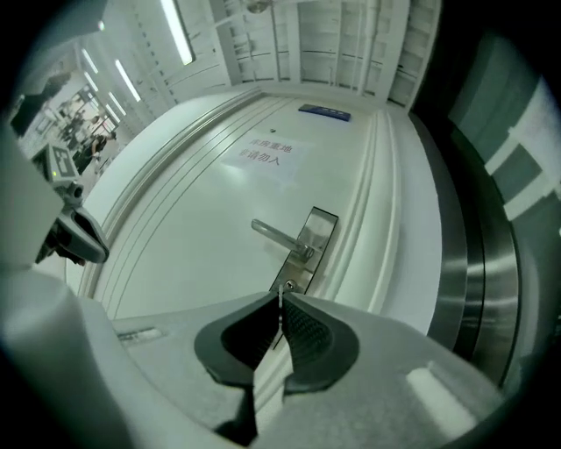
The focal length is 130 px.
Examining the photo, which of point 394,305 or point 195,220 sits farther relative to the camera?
point 195,220

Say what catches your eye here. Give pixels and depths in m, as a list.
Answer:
- keyhole [287, 285]: 0.252 m

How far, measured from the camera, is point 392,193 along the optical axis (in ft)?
0.886

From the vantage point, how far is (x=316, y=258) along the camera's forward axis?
0.267m

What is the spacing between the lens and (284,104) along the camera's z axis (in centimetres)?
63.3

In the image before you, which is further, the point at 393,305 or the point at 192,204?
the point at 192,204

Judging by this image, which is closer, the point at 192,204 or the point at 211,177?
the point at 192,204

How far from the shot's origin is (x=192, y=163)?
18.36 inches

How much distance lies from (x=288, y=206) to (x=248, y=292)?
0.225m

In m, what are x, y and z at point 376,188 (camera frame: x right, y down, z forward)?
(0.243, -0.088, 0.292)

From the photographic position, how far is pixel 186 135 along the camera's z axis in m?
0.525

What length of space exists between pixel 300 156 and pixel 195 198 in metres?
0.374

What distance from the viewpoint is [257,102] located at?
0.699 m

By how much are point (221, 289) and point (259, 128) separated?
637 millimetres

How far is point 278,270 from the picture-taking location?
275mm

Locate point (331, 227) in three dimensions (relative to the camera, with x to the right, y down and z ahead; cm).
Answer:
(11.6, 1.0, 29.6)

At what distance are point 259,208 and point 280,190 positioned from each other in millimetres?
79

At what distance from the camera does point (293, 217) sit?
0.325 m
